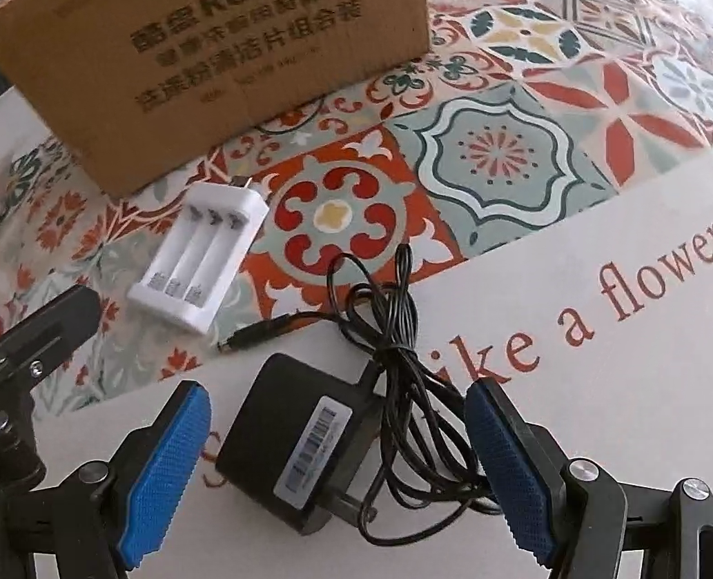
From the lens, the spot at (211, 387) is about 0.176 metres away.
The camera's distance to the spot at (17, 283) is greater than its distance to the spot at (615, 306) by 0.076 metres.
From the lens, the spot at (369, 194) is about 0.206 metres away.
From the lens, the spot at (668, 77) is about 0.211 metres away.
